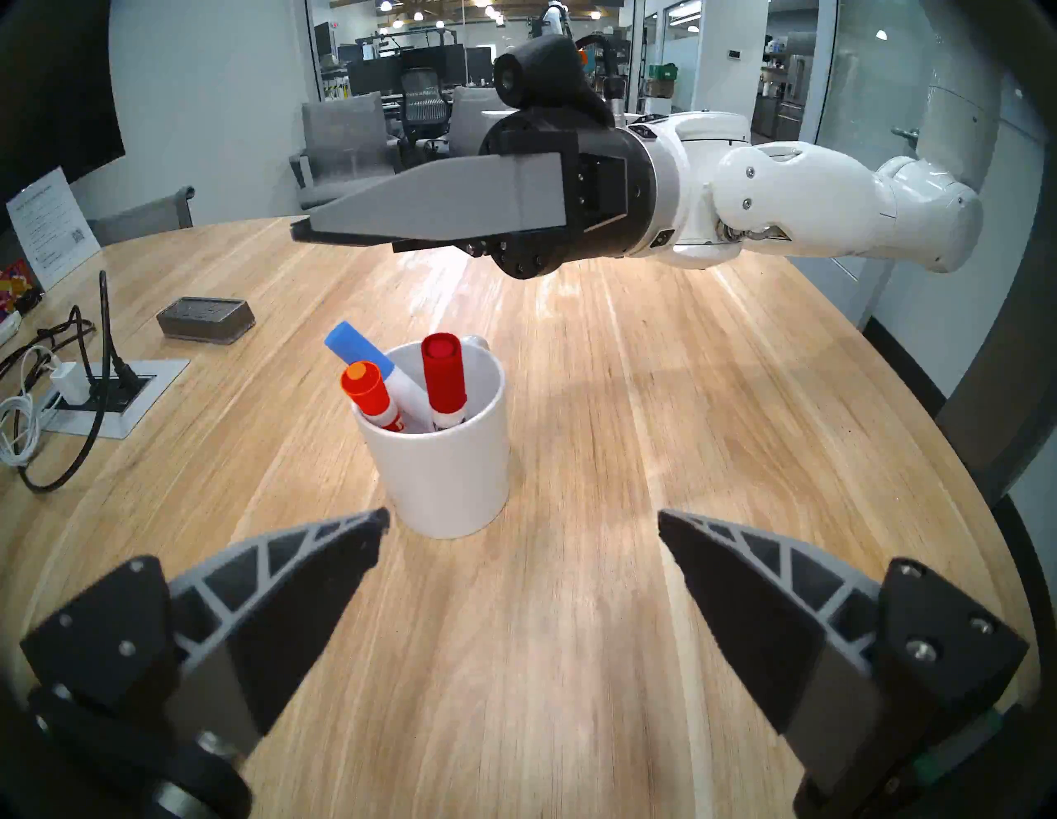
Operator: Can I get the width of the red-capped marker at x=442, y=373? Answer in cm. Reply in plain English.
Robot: roughly 1.7 cm
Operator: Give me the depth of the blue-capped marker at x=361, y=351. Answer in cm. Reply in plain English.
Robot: Its depth is about 18.5 cm.
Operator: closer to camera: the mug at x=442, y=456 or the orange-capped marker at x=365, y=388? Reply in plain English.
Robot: Closer: the orange-capped marker
